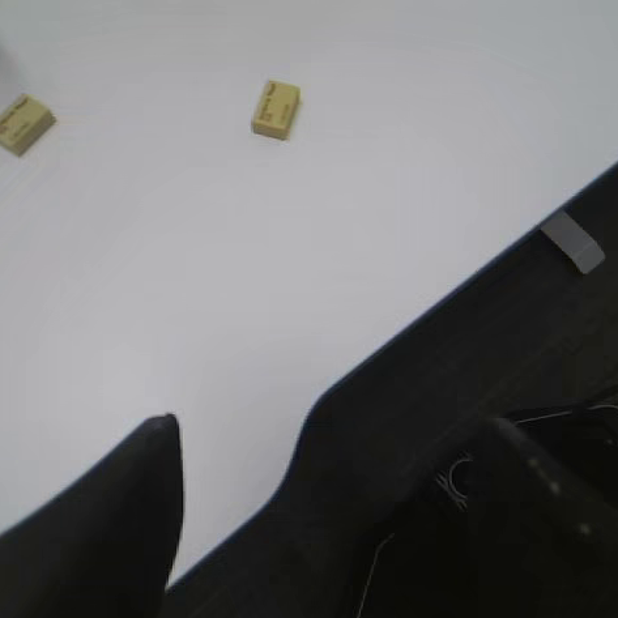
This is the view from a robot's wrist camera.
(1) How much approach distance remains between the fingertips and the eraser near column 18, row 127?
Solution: About 27.5 centimeters.
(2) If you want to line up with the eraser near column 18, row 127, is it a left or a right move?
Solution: Left.
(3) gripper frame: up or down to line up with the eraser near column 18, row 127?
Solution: Up.
